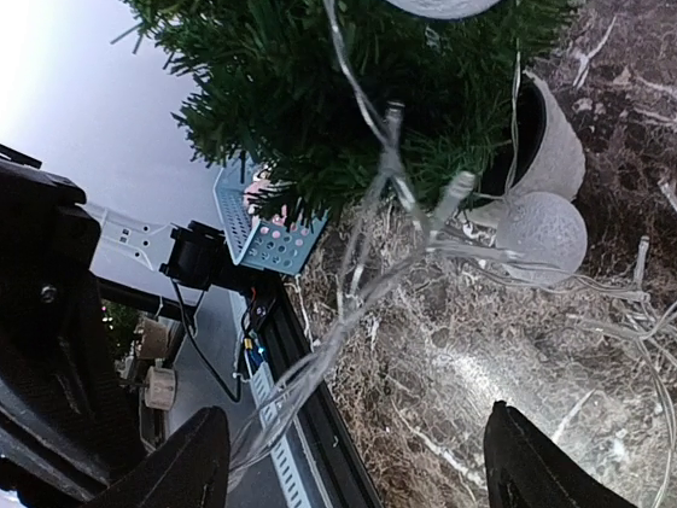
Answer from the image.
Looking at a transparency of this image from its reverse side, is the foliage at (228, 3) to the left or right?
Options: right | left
right
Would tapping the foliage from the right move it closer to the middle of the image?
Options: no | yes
no
